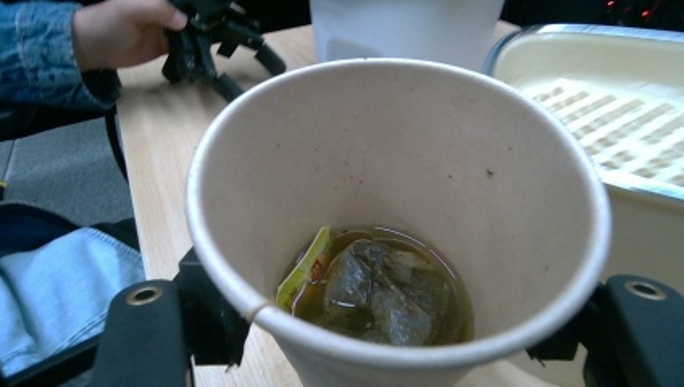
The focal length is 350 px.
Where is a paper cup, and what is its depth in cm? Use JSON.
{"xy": [404, 200], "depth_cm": 13.9}
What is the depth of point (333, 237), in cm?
14.5
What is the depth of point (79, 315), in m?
0.285
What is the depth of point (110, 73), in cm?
40.5
